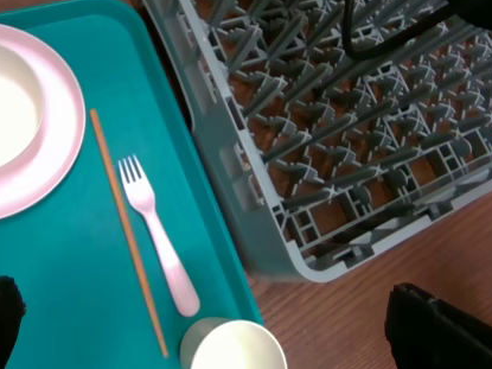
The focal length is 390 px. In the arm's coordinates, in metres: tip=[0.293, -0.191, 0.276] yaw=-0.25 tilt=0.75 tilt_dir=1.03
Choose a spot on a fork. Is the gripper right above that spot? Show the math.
Fork: pixel (139, 191)
Where the gripper would land: (126, 270)
Gap right in the picture ≈ 0.007 m
Gap up in the picture ≈ 0.073 m
Picture right, in the arm's axes = (cos(yaw), sin(yaw)) = (cos(-0.25), sin(-0.25)) = (0.969, -0.247)
Picture up, in the arm's axes = (-sin(yaw), cos(yaw)) = (0.247, 0.969)
Move = gap right × picture right + gap up × picture up = 0.007 × (0.969, -0.247) + 0.073 × (0.247, 0.969) = (0.025, 0.069) m
Goal = tip + move = (0.293, -0.191) + (0.025, 0.069) = (0.318, -0.122) m
Distance to move = √(0.025² + 0.069²) = 0.073 m
Lined up (within 0.02 m)? 0.073 ≥ 0.02, so no
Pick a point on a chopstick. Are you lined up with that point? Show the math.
Chopstick: pixel (94, 113)
Where the gripper would land: (126, 270)
Gap right in the picture ≈ -0.040 m
Gap up in the picture ≈ 0.149 m
Picture right, in the arm's axes = (cos(yaw), sin(yaw)) = (cos(-0.25), sin(-0.25)) = (0.969, -0.247)
Picture up, in the arm's axes = (-sin(yaw), cos(yaw)) = (0.247, 0.969)
Move = gap right × picture right + gap up × picture up = -0.040 × (0.969, -0.247) + 0.149 × (0.247, 0.969) = (-0.002, 0.154) m
Goal = tip + move = (0.293, -0.191) + (-0.002, 0.154) = (0.291, -0.037) m
Distance to move = √((-0.002)² + 0.154²) = 0.154 m
Lined up (within 0.02 m)? 0.154 ≥ 0.02, so no
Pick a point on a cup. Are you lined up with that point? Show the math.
Cup: pixel (229, 345)
Where the gripper would land: (126, 270)
Gap right in the picture ≈ 0.073 m
Gap up in the picture ≈ -0.053 m
Picture right, in the arm's axes = (cos(yaw), sin(yaw)) = (cos(-0.25), sin(-0.25)) = (0.969, -0.247)
Picture up, in the arm's axes = (-sin(yaw), cos(yaw)) = (0.247, 0.969)
Move = gap right × picture right + gap up × picture up = 0.073 × (0.969, -0.247) + (-0.053) × (0.247, 0.969) = (0.058, -0.069) m
Goal = tip + move = (0.293, -0.191) + (0.058, -0.069) = (0.351, -0.260) m
Distance to move = √(0.058² + (-0.069)²) = 0.090 m
Lined up (within 0.02 m)? 0.090 ≥ 0.02, so no
